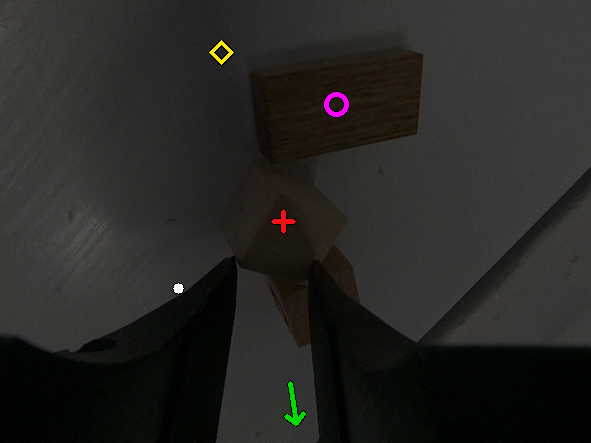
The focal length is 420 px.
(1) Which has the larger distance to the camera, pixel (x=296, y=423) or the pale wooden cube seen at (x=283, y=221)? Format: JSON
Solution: {"value": "pixel (x=296, y=423)"}
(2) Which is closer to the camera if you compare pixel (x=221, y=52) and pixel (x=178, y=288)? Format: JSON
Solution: {"value": "pixel (x=221, y=52)"}
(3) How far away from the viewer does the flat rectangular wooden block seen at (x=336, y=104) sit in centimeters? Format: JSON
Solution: {"value_cm": 14.2}
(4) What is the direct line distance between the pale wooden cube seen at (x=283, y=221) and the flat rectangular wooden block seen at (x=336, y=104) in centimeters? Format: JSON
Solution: {"value_cm": 4.3}
